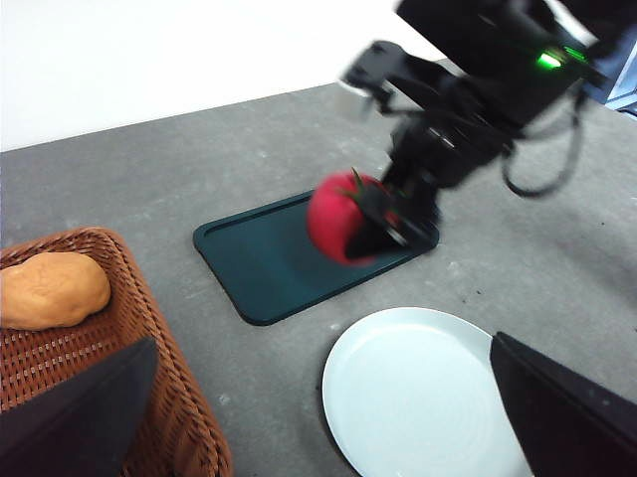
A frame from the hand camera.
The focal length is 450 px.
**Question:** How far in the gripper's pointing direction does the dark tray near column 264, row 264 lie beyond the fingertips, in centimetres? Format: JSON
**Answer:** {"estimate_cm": 35.5}

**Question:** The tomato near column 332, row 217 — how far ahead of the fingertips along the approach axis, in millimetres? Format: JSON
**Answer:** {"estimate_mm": 271}

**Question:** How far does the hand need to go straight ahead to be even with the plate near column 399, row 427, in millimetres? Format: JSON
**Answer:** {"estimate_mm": 193}

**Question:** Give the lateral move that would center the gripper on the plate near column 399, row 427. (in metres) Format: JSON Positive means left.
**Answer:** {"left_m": -0.060}

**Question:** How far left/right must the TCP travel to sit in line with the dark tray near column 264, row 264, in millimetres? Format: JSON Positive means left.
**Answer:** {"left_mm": 70}

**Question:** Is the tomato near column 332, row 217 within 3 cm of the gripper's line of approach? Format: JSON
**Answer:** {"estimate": false}

